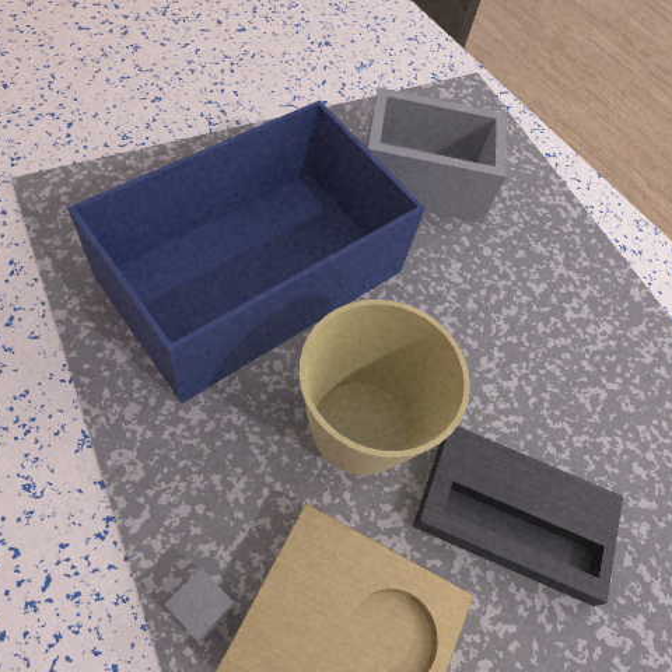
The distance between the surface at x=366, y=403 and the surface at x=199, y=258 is 0.148 m.
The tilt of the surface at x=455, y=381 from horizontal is 80°.
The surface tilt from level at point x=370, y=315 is 80°.
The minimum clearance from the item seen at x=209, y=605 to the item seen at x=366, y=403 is 0.084 m.
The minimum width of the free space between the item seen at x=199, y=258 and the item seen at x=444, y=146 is 0.015 m.
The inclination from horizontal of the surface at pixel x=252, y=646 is 0°.
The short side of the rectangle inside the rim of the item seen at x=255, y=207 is 0.100 m.
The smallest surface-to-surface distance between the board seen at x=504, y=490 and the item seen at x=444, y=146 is 0.171 m.
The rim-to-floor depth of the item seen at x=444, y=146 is 0.042 m.
